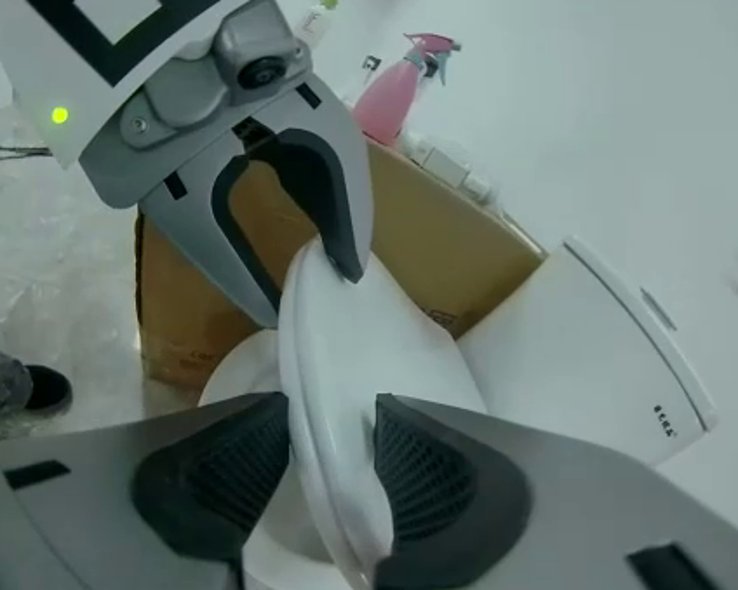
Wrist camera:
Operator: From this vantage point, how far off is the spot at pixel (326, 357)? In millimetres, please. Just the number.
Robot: 114
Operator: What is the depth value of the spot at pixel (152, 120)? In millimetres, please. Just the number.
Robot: 63
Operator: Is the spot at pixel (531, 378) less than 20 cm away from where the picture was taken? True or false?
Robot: false
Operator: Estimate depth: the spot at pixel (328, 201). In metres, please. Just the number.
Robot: 0.14
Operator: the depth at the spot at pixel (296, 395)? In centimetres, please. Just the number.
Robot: 10
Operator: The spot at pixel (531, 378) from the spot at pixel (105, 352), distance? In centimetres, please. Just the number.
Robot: 92
